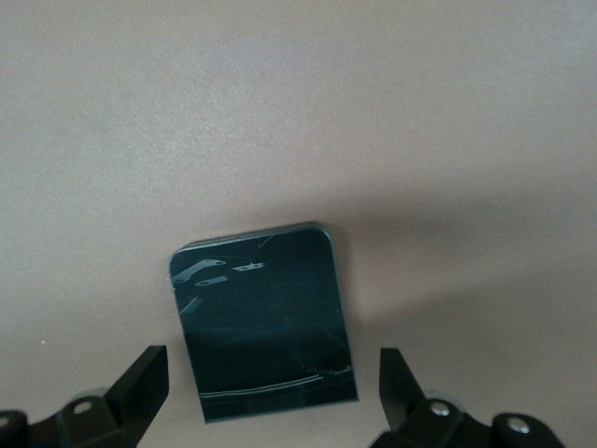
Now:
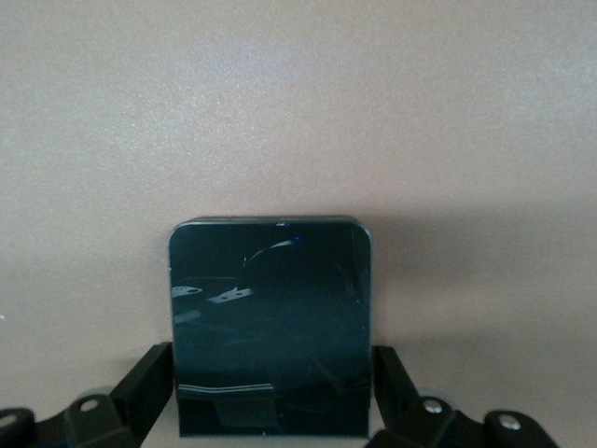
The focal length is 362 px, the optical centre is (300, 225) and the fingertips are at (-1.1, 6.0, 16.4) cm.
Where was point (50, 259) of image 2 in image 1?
[76, 289]
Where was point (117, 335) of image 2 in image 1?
[138, 345]
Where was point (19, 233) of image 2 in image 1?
[47, 272]
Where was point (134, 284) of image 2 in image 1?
[147, 301]
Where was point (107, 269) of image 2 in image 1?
[123, 291]
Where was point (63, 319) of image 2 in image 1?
[93, 337]
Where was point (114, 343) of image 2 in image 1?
[137, 351]
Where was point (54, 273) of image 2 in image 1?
[80, 301]
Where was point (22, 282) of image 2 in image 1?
[55, 311]
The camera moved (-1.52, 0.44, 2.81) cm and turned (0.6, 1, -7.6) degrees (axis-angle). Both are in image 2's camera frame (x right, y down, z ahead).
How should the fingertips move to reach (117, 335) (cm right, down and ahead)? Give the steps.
Match in image 1: (138, 345)
Lens distortion: small
Corrected for the turn = (138, 345) rotated by (-0.6, -1, 7.6) degrees = (115, 327)
Parallax in y = 327 − 335 = -8 px, too small to triangulate
Depth by eye ≈ 14.7 cm
Right of the camera = (x − centre x) × depth ÷ focal length = (117 − 300) × 14.7 ÷ 362 = -7.4 cm
Down from the camera = (y − centre y) × depth ÷ focal length = (335 − 225) × 14.7 ÷ 362 = 4.5 cm
Offset = (right, down, depth) − fingertips = (-7.4, 4.5, 14.7) − (-1.1, 6.0, 16.4) = (-6.3, -1.5, -1.7) cm
Between the fingers? no
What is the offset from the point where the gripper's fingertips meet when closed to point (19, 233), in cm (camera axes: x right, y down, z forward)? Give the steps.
Match in image 1: (47, 272)
Lens distortion: small
Corrected for the turn = (47, 272) rotated by (-0.6, -1, 7.6) degrees = (33, 242)
Parallax in x = 33 − 19 = 14 px
Pixels from centre = 33 − 300 = -267 px
Depth = (focal length × move right − pixels from centre × move ahead) ÷ parallax = (362 × (-1.52) − (-267) × 2.81) ÷ 14 = (-550.24 − (-750.27)) ÷ 14 = 200.03 ÷ 14 = 14.3 cm
Right of the camera ≈ -11.3 cm
Down from the camera ≈ 0.3 cm
Offset = (right, down, depth) − fingertips = (-11.3, 0.3, 14.3) − (-1.1, 6.0, 16.4) = (-10.2, -5.7, -2.1) cm
Between the fingers? no
